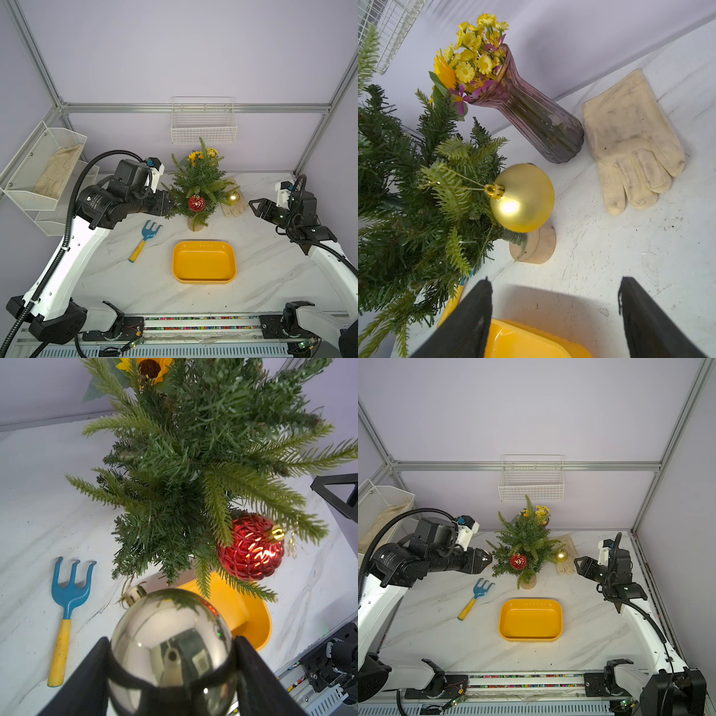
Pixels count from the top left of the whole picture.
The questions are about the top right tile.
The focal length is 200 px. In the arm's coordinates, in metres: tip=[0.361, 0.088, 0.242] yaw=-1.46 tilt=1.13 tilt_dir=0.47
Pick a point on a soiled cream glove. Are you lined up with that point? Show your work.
Soiled cream glove: pixel (633, 139)
Spot straight below the gripper: (663, 301)
Error right in the image ≈ 0.014 m, after correcting for the viewing angle (in raw pixels, the point is left of the landing spot)
Error up in the image ≈ 0.221 m
Image right, in the arm's axes = (cos(yaw), sin(yaw)) = (cos(-1.46), sin(-1.46)) = (0.111, -0.994)
Image up, in the arm's axes = (-sin(yaw), cos(yaw)) = (0.994, 0.111)
Move = error right · image right + error up · image up = 0.014 · (0.111, -0.994) + 0.221 · (0.994, 0.111) = (0.221, 0.011) m
Target = tip + move = (0.361, 0.088) + (0.221, 0.011) = (0.582, 0.099) m
Length of the move = √(0.221² + 0.011²) = 0.221 m
Lined up (within 0.02 m)? 0.221 ≥ 0.02, so no
